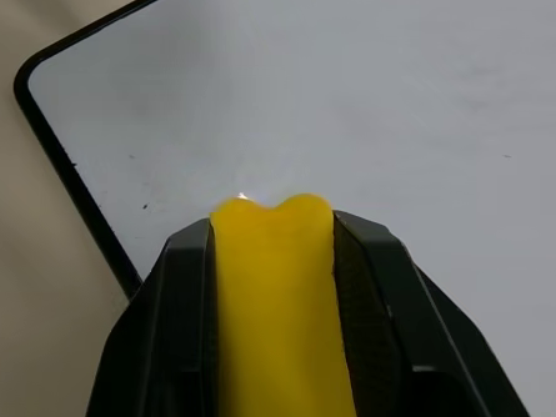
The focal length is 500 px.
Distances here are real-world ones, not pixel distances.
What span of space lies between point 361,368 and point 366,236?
2.0 cm

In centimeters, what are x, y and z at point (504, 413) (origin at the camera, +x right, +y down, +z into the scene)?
(2.6, 2.4, 6.1)

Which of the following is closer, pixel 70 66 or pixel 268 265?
pixel 268 265

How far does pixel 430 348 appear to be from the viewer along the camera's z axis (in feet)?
0.212

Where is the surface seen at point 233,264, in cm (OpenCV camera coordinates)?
(-0.9, 1.1, 9.4)

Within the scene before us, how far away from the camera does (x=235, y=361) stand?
0.085m

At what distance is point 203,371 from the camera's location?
0.200ft

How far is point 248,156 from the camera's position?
125 mm

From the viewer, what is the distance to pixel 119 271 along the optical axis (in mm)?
109

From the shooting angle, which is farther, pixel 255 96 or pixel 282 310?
pixel 255 96

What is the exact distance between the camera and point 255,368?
0.278 ft

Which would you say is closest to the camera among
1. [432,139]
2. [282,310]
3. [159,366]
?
[159,366]

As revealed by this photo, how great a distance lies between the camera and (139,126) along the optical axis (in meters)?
0.127

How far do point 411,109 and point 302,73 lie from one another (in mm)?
31

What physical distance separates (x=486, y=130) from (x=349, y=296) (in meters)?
0.069

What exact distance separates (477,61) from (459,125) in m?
0.023

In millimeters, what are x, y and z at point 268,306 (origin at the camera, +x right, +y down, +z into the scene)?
(-2, 18, 90)

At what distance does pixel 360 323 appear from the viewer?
7.7 cm

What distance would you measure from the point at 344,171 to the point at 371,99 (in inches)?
0.92

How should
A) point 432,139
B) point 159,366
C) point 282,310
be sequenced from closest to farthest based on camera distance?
1. point 159,366
2. point 282,310
3. point 432,139

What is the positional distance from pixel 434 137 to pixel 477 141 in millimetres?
10

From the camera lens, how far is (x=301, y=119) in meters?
0.130

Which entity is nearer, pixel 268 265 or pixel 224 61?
pixel 268 265
